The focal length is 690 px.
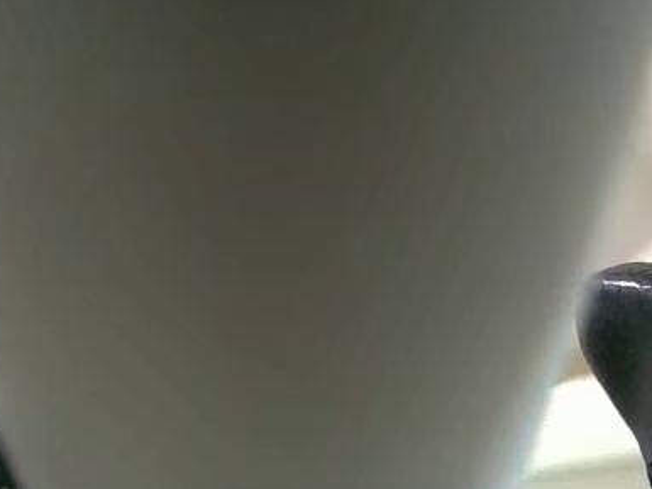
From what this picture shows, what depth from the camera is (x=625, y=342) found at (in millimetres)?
88

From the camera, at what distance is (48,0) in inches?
3.70

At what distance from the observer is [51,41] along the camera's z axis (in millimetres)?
97

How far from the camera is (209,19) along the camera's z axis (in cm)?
9.3

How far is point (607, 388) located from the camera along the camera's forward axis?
3.79 inches
